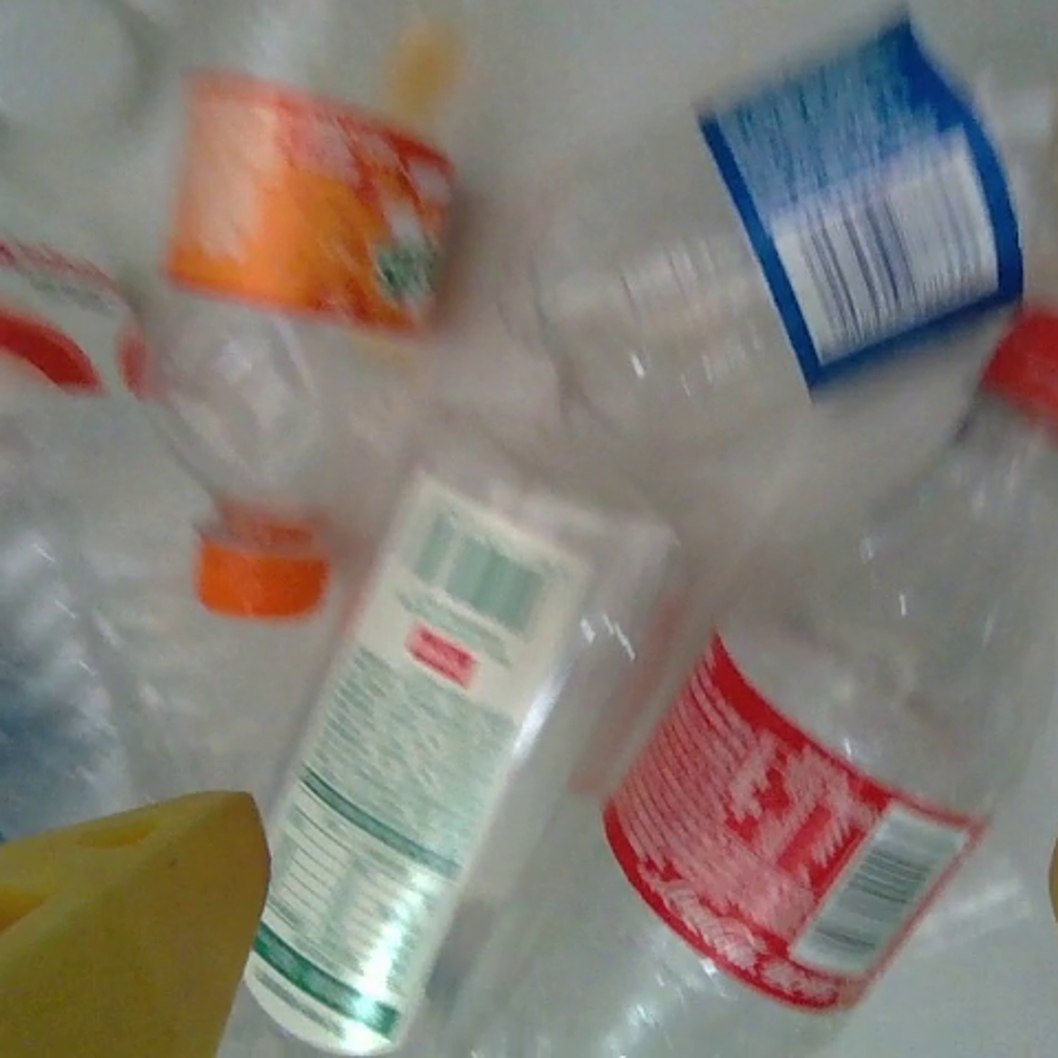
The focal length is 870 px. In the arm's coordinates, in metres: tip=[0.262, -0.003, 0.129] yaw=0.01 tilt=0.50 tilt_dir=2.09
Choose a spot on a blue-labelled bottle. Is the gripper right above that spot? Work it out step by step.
Blue-labelled bottle: pixel (832, 221)
Spot straight below the gripper: (749, 706)
Gap right in the picture ≈ 0.014 m
Gap up in the picture ≈ 0.086 m
Picture right, in the arm's axes = (cos(yaw), sin(yaw)) = (cos(0.01), sin(0.01)) = (1.000, 0.010)
Picture up, in the arm's axes = (-sin(yaw), cos(yaw)) = (-0.010, 1.000)
Move = gap right × picture right + gap up × picture up = 0.014 × (1.000, 0.010) + 0.086 × (-0.010, 1.000) = (0.013, 0.086) m
New position = tip + move = (0.262, -0.003) + (0.013, 0.086) = (0.275, 0.083) m
Distance to move = √(0.013² + 0.086²) = 0.087 m
Lined up (within 0.02 m)? 0.087 ≥ 0.02, so no
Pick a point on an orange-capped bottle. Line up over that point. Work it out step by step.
Orange-capped bottle: pixel (283, 289)
Spot straight below the gripper: (749, 706)
Gap right in the picture ≈ -0.098 m
Gap up in the picture ≈ 0.080 m
Picture right, in the arm's axes = (cos(yaw), sin(yaw)) = (cos(0.01), sin(0.01)) = (1.000, 0.010)
Picture up, in the arm's axes = (-sin(yaw), cos(yaw)) = (-0.010, 1.000)
Move = gap right × picture right + gap up × picture up = -0.098 × (1.000, 0.010) + 0.080 × (-0.010, 1.000) = (-0.099, 0.079) m
New position = tip + move = (0.262, -0.003) + (-0.099, 0.079) = (0.163, 0.076) m
Distance to move = √((-0.099)² + 0.079²) = 0.127 m
Already lined up (within 0.02 m)? 0.127 ≥ 0.02, so no
